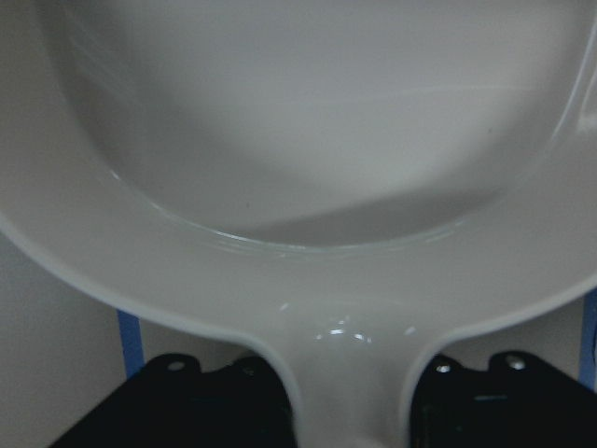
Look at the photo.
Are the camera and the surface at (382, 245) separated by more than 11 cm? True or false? true
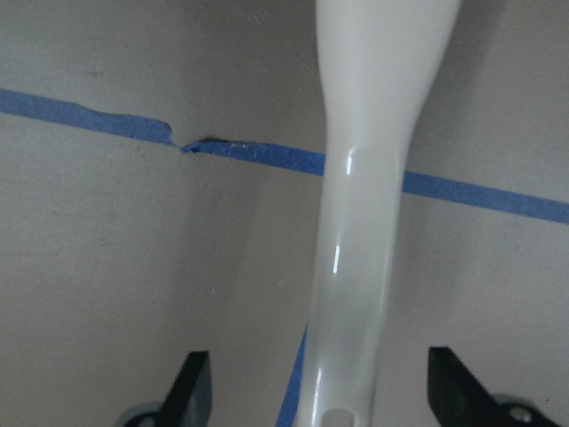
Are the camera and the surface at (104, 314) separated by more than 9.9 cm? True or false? true
